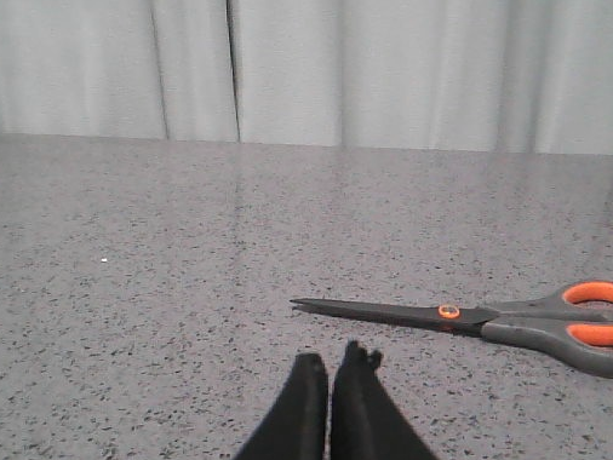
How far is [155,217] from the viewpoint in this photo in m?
0.43

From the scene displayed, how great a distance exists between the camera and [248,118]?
1.962 ft

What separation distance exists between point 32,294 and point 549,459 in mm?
263

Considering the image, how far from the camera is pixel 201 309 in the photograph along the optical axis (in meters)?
0.31

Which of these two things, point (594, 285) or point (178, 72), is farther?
point (178, 72)

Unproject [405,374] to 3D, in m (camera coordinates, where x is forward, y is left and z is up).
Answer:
(0.267, -0.044, -0.065)

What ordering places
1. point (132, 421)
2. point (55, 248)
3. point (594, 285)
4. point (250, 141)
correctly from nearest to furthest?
point (132, 421)
point (594, 285)
point (55, 248)
point (250, 141)

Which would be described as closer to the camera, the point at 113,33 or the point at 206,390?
the point at 206,390

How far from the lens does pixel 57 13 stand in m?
0.55

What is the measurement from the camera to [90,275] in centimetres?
34.7

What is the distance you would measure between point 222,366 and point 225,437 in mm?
45

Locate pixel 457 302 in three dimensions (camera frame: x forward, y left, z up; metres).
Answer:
(0.328, -0.084, -0.040)

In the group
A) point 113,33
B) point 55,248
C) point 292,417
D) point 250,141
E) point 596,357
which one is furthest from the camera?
point 250,141

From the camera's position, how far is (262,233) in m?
0.41

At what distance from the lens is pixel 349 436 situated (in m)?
0.09

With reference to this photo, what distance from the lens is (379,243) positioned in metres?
0.40

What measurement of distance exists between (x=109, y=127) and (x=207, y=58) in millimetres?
122

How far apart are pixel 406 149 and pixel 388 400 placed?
53.4cm

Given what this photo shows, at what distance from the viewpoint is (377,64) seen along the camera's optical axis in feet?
1.92

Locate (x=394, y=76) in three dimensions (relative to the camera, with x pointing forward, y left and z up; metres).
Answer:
(0.586, -0.087, 0.151)

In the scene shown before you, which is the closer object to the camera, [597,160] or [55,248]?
[55,248]

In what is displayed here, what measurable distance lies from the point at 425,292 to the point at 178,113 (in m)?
0.35

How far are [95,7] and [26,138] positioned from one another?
0.15m
